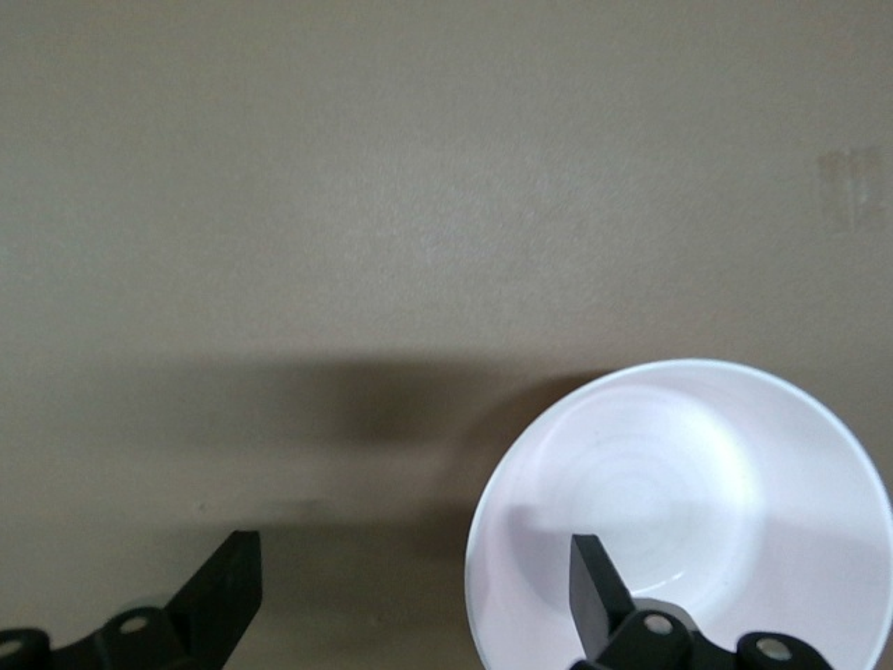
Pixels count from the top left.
(1) Say whether the arm needs to shift left or right to align with the white bowl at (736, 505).
Solution: right
(2) Robot self-check: advance 1 cm in gripper direction; still short of the white bowl? Write 1 for yes and 0 for no.
Solution: 1
